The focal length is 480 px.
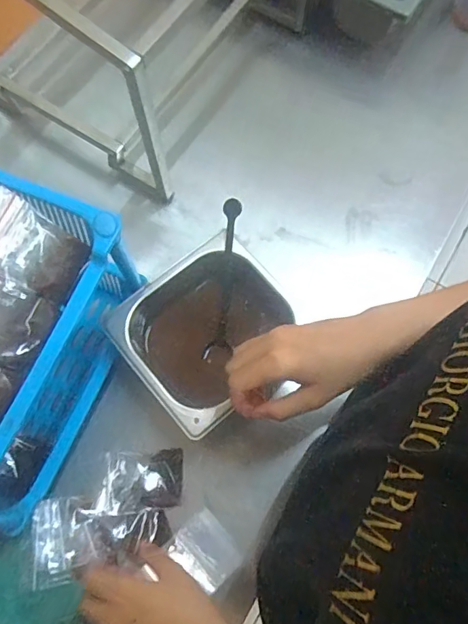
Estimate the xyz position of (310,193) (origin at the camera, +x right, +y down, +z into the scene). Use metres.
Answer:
(0.190, -0.292, 1.205)

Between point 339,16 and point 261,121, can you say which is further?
point 261,121

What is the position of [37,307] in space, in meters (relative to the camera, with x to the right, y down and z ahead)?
(-0.182, -0.004, 0.453)

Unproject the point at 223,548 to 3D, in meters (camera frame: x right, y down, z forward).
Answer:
(-0.012, 0.261, 0.527)

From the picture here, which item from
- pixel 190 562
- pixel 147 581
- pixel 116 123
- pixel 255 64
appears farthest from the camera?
pixel 255 64

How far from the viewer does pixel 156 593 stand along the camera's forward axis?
392 millimetres

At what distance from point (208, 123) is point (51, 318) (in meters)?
0.64

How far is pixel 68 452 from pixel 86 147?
46.1 cm

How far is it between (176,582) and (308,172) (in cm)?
96.0

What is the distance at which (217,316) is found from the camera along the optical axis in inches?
21.48

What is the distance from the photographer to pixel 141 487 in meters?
0.54

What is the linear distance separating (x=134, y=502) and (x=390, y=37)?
830 millimetres

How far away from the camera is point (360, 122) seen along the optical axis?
3.350 feet

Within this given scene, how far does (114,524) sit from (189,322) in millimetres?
234

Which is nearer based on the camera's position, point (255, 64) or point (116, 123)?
point (116, 123)

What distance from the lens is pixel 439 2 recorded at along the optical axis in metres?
0.86

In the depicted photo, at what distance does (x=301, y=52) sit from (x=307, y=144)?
24.2 cm

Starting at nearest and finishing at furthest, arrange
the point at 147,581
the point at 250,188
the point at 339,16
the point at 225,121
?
1. the point at 147,581
2. the point at 339,16
3. the point at 225,121
4. the point at 250,188

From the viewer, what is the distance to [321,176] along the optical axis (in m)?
1.17

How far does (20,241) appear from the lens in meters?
0.44

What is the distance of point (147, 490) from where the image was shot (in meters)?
0.54

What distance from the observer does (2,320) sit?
44.3 cm

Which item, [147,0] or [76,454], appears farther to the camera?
[147,0]
